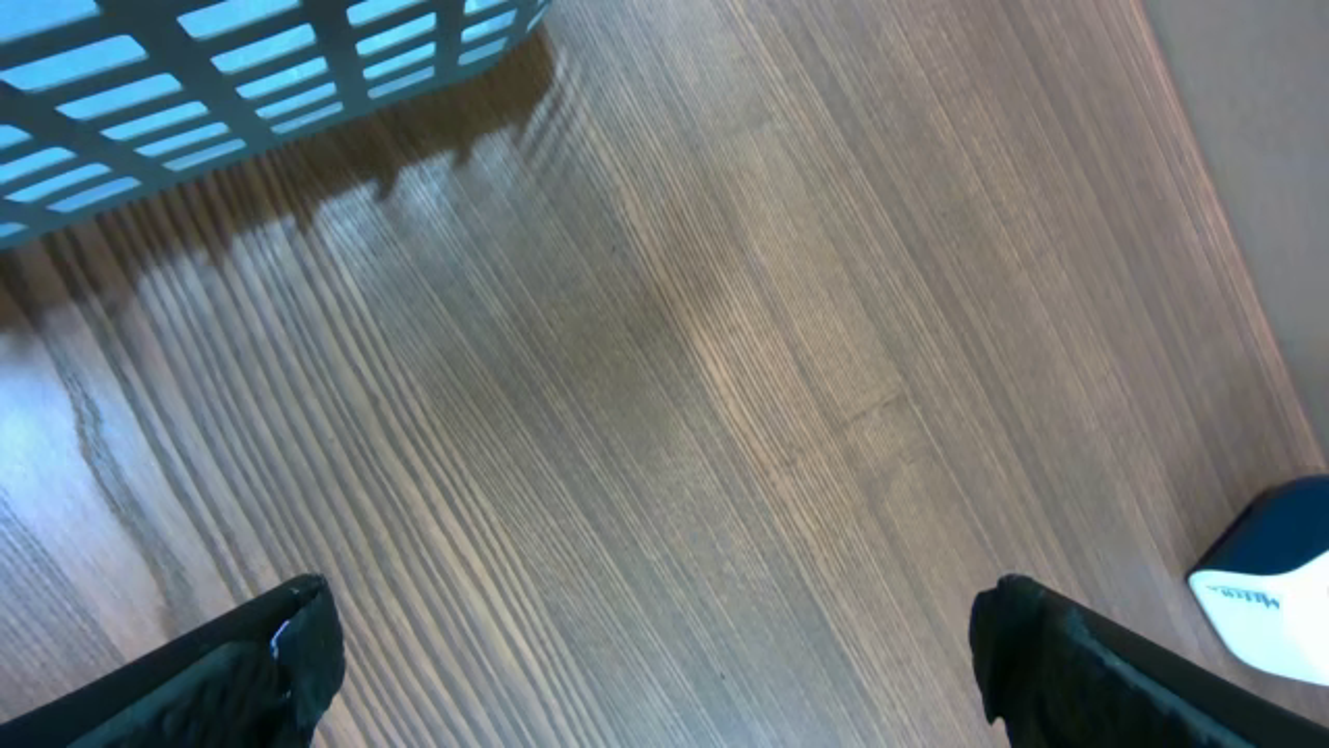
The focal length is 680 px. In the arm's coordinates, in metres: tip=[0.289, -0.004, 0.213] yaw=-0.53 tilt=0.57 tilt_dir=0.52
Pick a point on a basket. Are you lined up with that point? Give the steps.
Basket: pixel (154, 86)
Spot straight below the gripper: (513, 463)
Offset right in the picture ≈ -0.105 m
Offset up in the picture ≈ 0.111 m
Picture right, in the arm's axes = (cos(yaw), sin(yaw)) = (cos(-0.53), sin(-0.53)) = (0.863, -0.506)
Picture up, in the arm's axes = (-sin(yaw), cos(yaw)) = (0.506, 0.863)
Move = offset right · picture right + offset up · picture up = -0.105 · (0.863, -0.506) + 0.111 · (0.506, 0.863) = (-0.034, 0.149) m
Goal = tip + move = (0.289, -0.004) + (-0.034, 0.149) = (0.255, 0.145) m
Length of the move = √((-0.034)² + 0.149²) = 0.153 m
Lined up (within 0.02 m)? 0.153 ≥ 0.02, so no
